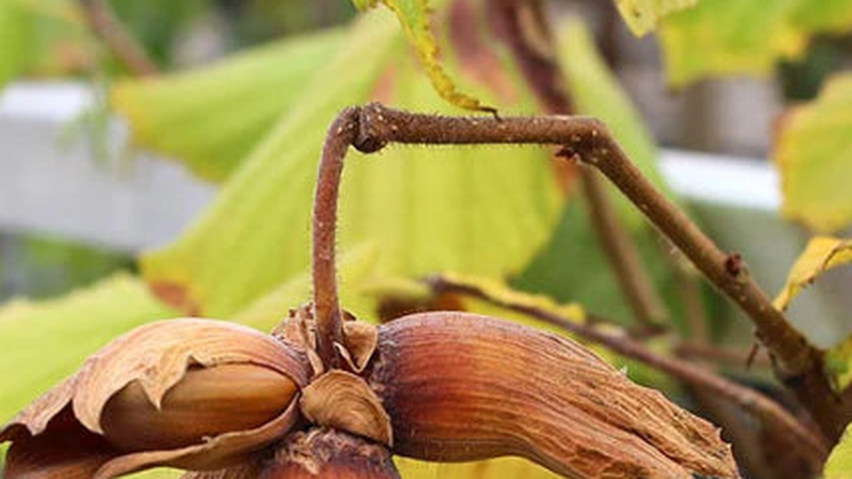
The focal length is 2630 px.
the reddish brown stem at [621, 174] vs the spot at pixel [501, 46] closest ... the reddish brown stem at [621, 174]
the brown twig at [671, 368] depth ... 368 millimeters
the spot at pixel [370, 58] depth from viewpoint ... 446 millimeters
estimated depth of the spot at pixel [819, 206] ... 455 millimeters
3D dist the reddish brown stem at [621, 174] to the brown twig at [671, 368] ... 70 millimeters
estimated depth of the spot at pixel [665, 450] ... 277 millimeters
